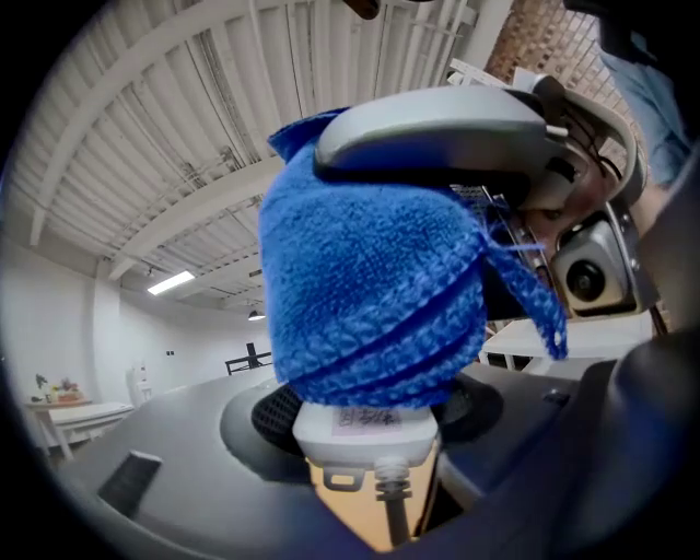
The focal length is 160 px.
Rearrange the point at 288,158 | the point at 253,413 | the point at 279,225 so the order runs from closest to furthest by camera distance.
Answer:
the point at 253,413 < the point at 279,225 < the point at 288,158

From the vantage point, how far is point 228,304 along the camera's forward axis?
3.929m

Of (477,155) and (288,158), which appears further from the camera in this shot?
(288,158)

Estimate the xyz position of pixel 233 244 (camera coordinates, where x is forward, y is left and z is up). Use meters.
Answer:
(2.487, 2.248, 0.577)

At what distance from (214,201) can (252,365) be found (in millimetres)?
3106

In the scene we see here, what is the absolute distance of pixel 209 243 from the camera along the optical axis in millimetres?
2185

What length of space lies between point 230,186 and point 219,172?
0.270m

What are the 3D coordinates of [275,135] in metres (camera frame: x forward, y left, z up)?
(0.075, 0.052, 0.086)

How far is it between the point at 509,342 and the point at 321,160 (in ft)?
4.166

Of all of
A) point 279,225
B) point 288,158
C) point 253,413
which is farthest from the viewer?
point 288,158

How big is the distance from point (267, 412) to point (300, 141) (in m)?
0.124

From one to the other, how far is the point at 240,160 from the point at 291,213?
7.093ft

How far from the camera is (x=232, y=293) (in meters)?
3.938

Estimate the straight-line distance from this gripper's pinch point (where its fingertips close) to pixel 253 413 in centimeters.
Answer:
8.7

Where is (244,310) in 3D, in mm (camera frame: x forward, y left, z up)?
(4475, 3597, -1032)

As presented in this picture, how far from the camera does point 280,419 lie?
0.141 feet

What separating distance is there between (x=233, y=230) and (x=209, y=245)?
23.74 inches

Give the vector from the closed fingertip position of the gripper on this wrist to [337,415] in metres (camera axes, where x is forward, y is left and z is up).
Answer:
(-0.065, 0.016, 0.008)

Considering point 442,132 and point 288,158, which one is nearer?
point 442,132

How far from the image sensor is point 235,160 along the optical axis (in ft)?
4.220

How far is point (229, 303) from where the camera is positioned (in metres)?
3.942

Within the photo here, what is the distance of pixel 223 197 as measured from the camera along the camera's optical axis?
4.431 feet

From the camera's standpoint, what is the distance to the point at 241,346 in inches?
154.37

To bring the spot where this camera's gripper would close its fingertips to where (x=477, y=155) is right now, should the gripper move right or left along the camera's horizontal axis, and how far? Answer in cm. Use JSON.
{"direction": "right", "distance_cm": 3.7}

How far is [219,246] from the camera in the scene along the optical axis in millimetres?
2372

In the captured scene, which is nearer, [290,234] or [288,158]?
[290,234]
